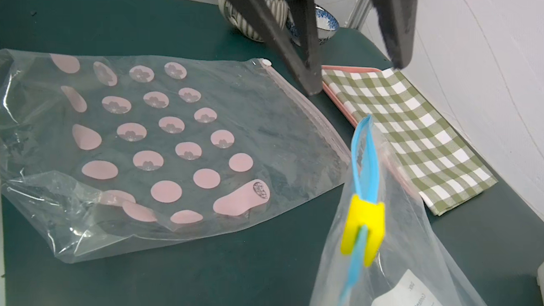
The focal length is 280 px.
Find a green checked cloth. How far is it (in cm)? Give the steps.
Position in the image: (447, 174)
Edge pixels: (359, 72), (468, 199)
Span in the image = √((468 - 359)² + (199 - 72)²) = 167 px
Real span ≈ 32.0 cm
Depth = focal length · real span / span in the image = 280 · 32.0 / 167 = 53.7 cm
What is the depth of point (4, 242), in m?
0.20
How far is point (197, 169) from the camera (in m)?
0.30
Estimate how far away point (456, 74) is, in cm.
63.1
